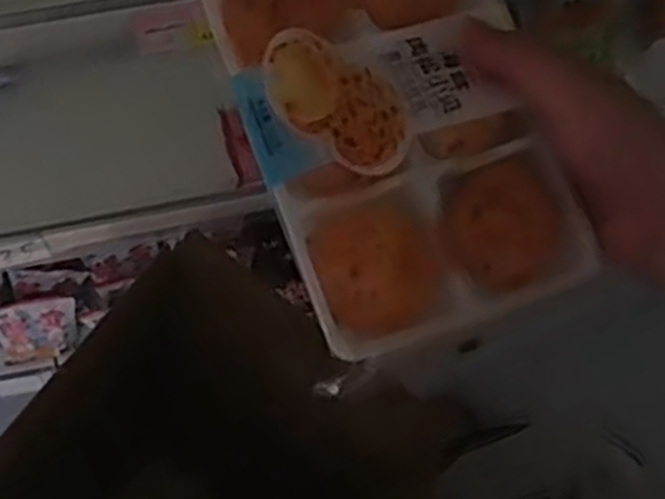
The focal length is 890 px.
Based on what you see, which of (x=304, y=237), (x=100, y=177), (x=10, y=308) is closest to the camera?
(x=304, y=237)

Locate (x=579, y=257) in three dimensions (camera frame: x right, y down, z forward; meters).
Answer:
(0.112, 0.003, 0.412)

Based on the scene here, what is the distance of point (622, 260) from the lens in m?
0.419

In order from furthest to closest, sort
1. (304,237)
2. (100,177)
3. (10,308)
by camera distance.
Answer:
(10,308) → (100,177) → (304,237)

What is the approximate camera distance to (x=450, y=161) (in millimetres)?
404

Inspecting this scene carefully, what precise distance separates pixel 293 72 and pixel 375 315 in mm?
112

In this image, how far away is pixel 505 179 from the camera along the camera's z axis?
1.349 feet

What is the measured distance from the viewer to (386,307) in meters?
0.380

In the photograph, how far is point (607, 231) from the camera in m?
0.416

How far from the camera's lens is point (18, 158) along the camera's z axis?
3.208 ft

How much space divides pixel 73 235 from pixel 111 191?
0.235 ft

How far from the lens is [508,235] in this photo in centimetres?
41.0

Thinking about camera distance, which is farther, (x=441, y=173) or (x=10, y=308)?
(x=10, y=308)

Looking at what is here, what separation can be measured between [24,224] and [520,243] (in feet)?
2.420

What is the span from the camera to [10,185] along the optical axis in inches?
38.96

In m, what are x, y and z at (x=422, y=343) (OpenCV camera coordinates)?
(0.038, 0.040, 0.387)

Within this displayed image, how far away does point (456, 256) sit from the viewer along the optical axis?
0.401 m

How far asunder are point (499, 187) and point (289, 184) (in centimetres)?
9.8

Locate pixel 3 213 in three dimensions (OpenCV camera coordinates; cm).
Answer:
(-37.3, -4.1, 99.8)

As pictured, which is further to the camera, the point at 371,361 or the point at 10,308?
the point at 10,308

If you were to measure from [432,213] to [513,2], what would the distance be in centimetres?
71.3

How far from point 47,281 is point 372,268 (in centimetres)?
113.6
